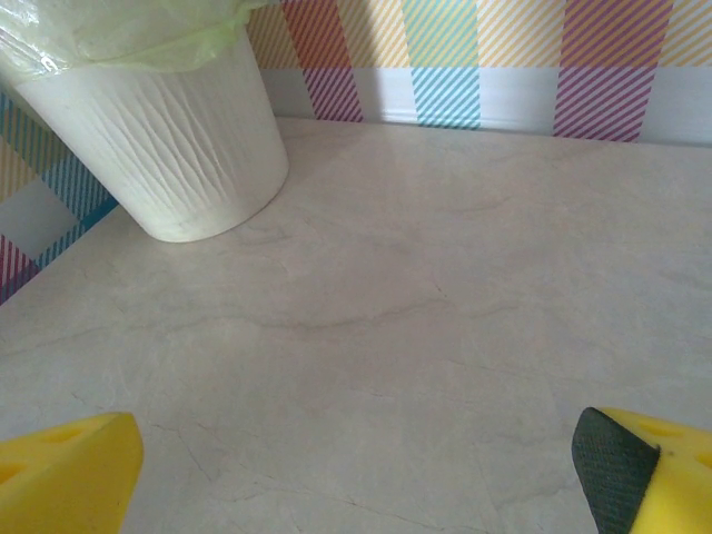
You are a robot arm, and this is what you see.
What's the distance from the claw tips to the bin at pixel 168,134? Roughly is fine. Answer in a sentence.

The gap between the jaw tips and the bin at pixel 168,134 is about 422 mm.

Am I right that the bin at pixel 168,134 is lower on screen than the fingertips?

No.

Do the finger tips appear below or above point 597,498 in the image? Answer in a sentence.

The finger tips appear above point 597,498 in the image.

